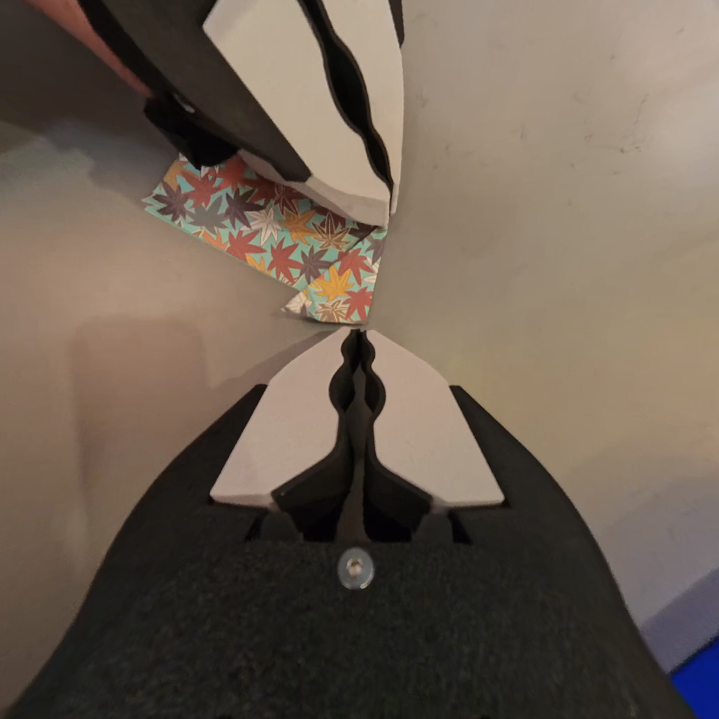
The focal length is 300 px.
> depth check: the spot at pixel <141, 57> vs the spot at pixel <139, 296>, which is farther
the spot at pixel <139, 296>
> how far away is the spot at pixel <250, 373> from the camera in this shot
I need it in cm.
13.7 centimetres
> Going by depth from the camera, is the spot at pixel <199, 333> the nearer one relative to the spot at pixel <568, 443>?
yes
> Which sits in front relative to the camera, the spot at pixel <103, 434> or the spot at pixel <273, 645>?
the spot at pixel <273, 645>
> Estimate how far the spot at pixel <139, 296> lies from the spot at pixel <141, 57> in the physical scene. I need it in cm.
9.2 centimetres
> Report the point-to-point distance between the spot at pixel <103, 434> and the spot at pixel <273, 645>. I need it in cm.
12.8 centimetres
